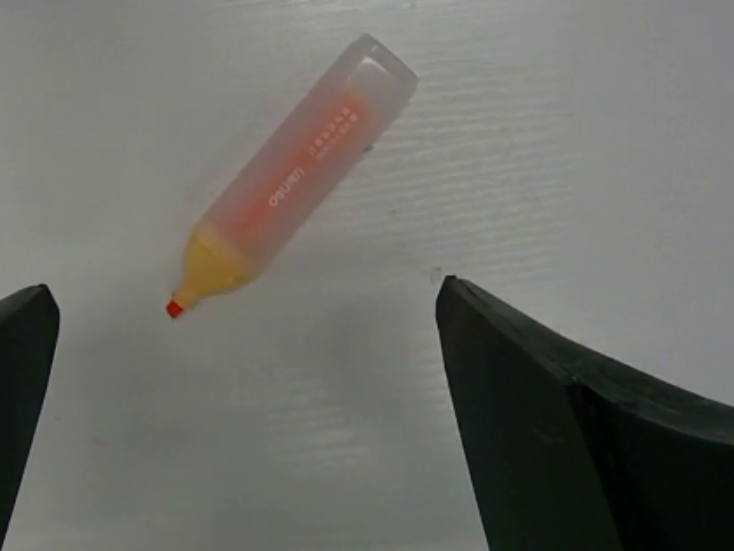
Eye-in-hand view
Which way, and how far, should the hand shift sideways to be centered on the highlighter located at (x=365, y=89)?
Roughly 0.034 metres to the right.
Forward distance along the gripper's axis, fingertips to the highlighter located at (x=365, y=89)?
That'd be 0.078 metres.
